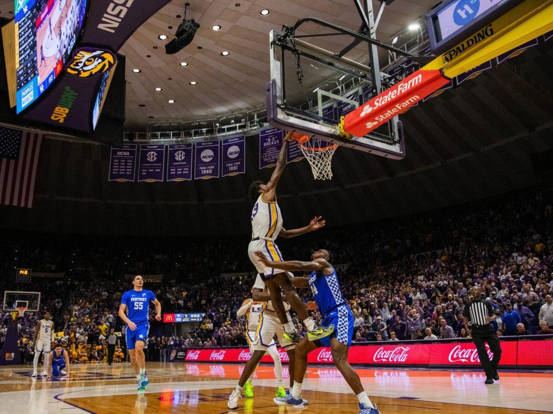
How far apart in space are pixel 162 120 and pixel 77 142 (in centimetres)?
493

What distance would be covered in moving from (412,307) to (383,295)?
7.45ft

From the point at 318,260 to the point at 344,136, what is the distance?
3.26 m

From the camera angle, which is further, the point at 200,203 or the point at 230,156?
the point at 200,203

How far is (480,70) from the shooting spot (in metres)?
12.0

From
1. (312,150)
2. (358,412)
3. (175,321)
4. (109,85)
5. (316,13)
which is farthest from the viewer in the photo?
(175,321)

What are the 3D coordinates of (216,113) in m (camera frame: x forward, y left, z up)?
(24.38, 3.16, 4.91)

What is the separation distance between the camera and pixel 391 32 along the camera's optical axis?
1829 centimetres

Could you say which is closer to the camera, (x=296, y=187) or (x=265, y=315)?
(x=265, y=315)

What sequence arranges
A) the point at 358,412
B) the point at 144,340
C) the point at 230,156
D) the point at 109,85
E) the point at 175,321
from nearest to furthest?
1. the point at 358,412
2. the point at 144,340
3. the point at 109,85
4. the point at 230,156
5. the point at 175,321

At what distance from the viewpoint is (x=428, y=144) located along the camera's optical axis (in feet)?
77.0

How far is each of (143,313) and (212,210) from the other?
957 inches

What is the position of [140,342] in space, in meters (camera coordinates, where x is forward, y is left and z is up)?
(7.87, 2.31, -2.30)

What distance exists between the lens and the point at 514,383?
26.0 feet

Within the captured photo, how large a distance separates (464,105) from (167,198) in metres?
19.3

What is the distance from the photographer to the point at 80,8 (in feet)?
27.4

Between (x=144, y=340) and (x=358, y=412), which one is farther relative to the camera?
(x=144, y=340)

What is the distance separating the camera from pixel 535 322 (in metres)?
12.4

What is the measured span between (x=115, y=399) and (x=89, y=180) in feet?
81.8

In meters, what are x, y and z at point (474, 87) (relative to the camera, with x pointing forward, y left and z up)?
(19.50, -8.27, 5.01)

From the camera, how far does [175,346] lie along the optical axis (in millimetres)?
24949

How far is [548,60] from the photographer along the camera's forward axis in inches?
691

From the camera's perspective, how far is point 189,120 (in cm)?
2496
